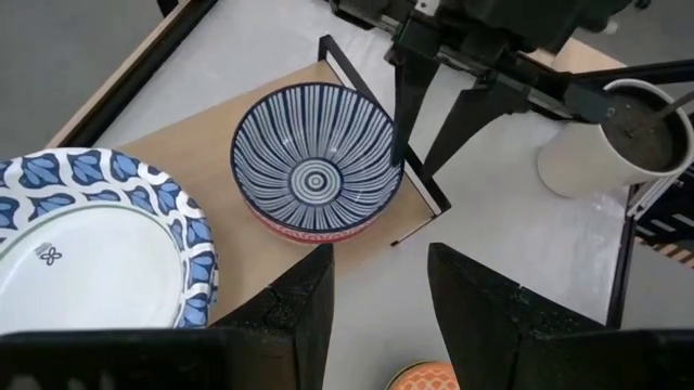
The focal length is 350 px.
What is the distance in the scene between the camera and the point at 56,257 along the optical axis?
251 mm

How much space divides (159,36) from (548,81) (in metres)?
0.528

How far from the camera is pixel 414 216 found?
32.8cm

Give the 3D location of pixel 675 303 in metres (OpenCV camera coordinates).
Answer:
(0.514, 0.167, 0.550)

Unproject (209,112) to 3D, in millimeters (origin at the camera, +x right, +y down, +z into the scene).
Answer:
(-131, -81, 327)

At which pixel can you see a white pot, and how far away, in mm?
(591,142), 438 mm

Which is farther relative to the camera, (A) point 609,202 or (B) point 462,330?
(A) point 609,202

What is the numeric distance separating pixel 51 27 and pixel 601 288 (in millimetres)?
2030

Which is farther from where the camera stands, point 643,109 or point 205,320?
point 643,109

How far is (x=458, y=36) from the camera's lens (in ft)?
0.687

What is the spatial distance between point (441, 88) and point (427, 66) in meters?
0.397

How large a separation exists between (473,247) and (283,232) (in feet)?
1.109

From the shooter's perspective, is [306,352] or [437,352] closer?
[306,352]

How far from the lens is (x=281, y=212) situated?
0.269 metres

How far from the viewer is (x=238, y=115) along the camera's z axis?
0.331m

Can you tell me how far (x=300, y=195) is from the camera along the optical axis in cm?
28.5

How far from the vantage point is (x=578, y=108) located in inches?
8.70

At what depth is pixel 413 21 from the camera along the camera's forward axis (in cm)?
20.3
